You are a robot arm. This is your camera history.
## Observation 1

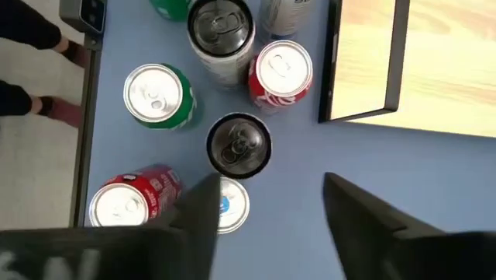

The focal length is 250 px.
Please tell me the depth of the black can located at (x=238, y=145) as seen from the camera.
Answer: Around 7.9 inches.
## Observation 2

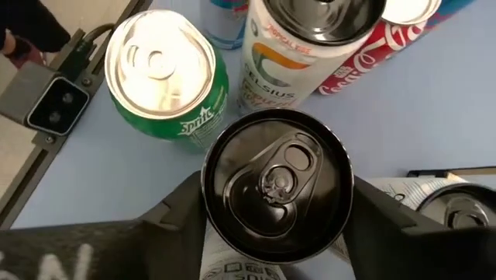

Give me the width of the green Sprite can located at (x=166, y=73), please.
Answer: I'd put it at 2.4 inches.
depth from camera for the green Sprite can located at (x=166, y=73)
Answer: That's 4.7 inches.
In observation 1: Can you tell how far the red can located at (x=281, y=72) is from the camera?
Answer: It's about 9.3 inches away.
